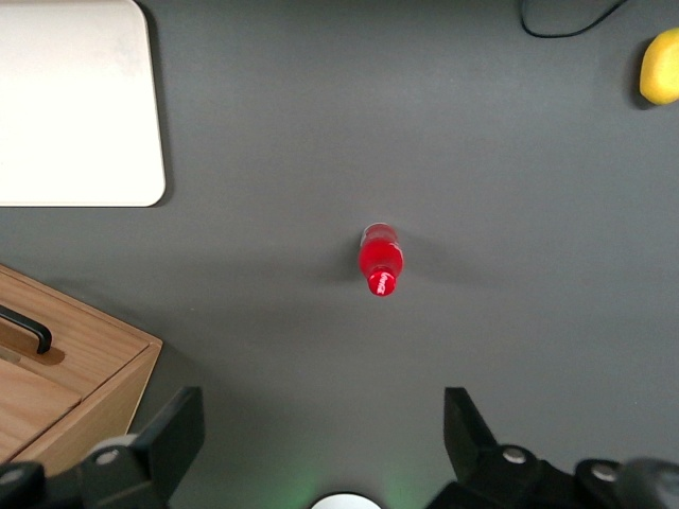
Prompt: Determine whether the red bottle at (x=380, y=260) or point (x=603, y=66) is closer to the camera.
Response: the red bottle at (x=380, y=260)

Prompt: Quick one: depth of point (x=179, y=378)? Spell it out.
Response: sixty-six centimetres

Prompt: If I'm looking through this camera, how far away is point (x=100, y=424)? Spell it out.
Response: fifty-three centimetres

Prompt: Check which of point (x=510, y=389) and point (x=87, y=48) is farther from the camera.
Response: point (x=510, y=389)

